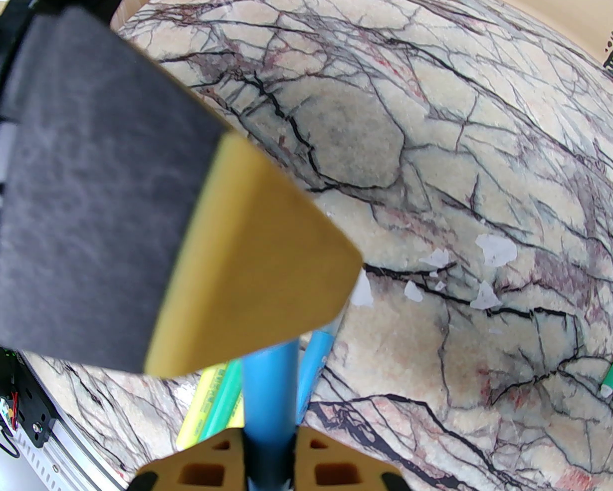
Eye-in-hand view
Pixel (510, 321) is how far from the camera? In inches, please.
Around 7.9 in.

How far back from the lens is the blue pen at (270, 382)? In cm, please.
Around 7.5 cm.

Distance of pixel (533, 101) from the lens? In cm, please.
Around 24.3 cm.

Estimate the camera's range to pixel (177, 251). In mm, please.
Around 37 mm.

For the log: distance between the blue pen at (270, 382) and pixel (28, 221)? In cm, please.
Around 6.2 cm.

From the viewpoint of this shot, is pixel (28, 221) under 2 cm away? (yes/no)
No.

